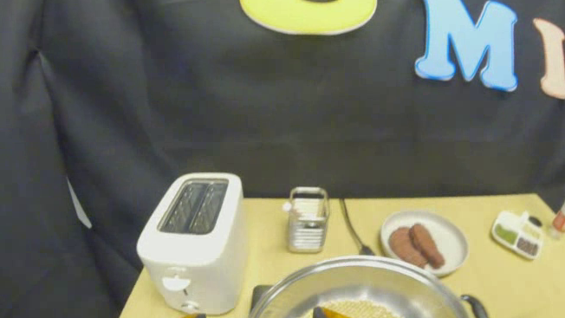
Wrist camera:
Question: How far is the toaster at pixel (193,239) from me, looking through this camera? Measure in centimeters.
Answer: 34.3cm or so.

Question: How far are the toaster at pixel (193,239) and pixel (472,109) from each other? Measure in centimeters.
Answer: I'd say 75.7cm.

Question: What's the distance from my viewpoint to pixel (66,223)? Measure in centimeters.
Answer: Close to 55.8cm.

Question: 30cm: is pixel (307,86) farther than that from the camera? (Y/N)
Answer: Y.

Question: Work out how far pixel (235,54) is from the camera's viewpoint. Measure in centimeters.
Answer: About 55.1cm from the camera.

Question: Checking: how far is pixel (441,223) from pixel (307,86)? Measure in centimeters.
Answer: 49.0cm or so.

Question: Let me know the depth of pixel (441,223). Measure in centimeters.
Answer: 58.7cm or so.

